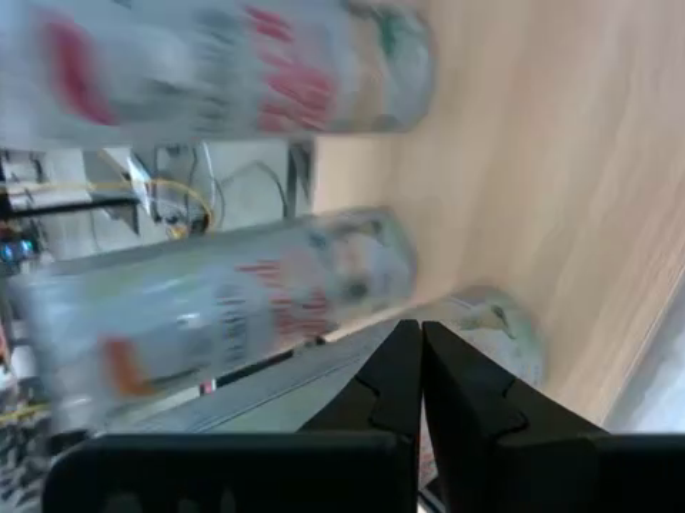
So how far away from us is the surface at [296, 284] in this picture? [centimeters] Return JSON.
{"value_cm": 17.0}
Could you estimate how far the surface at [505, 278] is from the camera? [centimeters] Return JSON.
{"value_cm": 17.5}
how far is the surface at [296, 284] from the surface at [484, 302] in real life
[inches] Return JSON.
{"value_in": 2.8}
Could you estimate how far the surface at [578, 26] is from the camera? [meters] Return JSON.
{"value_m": 0.138}
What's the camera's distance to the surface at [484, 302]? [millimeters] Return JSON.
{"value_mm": 170}
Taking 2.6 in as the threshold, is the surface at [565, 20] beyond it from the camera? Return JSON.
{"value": true}
